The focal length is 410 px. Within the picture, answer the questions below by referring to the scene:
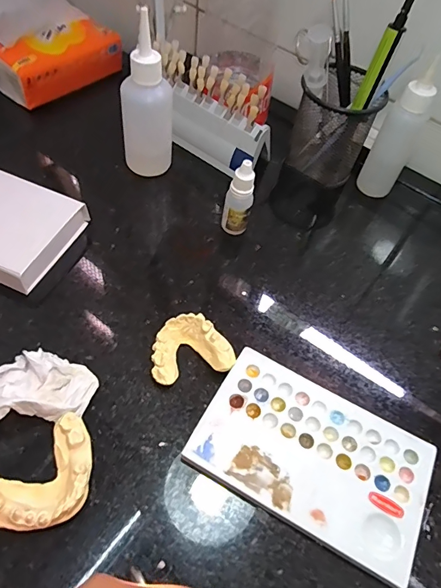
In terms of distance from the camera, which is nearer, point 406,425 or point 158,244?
point 406,425

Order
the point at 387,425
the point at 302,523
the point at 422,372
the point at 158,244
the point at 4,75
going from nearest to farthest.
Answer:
1. the point at 302,523
2. the point at 387,425
3. the point at 422,372
4. the point at 158,244
5. the point at 4,75

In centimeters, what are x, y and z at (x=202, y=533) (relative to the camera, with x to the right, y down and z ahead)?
(-1.1, 14.9, 25.5)

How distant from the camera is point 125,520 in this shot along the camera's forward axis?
0.26 meters

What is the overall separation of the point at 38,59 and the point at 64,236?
0.35 meters

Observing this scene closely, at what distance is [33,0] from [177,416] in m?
0.57

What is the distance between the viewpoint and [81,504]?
0.25m

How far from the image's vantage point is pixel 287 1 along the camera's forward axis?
0.48m

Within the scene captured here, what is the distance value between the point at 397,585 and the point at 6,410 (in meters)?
0.26

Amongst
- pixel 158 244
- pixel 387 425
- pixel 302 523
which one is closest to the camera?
pixel 302 523

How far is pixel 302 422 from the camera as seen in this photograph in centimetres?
29.2

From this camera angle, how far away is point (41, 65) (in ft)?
1.85

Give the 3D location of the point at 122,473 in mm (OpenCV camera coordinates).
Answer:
(-64, 119, 271)

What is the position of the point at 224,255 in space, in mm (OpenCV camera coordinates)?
(4, -36, 383)

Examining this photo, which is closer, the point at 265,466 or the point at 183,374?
the point at 265,466

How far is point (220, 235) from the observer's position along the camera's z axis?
0.40m

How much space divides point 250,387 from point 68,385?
0.13 meters

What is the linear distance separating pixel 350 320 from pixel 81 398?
227 millimetres

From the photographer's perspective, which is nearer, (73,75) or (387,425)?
(387,425)

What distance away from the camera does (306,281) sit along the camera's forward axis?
377 mm

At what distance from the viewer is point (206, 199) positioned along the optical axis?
41.9cm

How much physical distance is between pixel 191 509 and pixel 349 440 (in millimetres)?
117

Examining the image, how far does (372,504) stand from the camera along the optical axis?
0.873 feet
